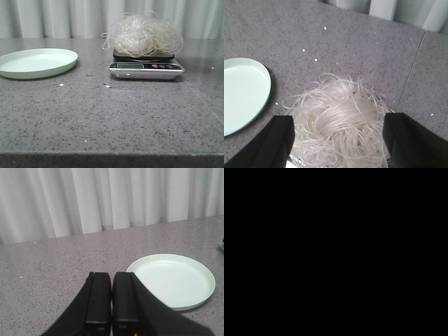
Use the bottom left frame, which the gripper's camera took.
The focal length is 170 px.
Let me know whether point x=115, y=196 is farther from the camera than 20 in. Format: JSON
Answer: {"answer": true}
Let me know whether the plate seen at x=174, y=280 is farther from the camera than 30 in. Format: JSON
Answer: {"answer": false}
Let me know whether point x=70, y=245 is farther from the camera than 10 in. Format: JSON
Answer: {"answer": true}
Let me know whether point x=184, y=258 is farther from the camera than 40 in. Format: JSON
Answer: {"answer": false}
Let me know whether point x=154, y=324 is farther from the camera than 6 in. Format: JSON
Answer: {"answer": false}
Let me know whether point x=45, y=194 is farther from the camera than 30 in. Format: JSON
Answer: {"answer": false}
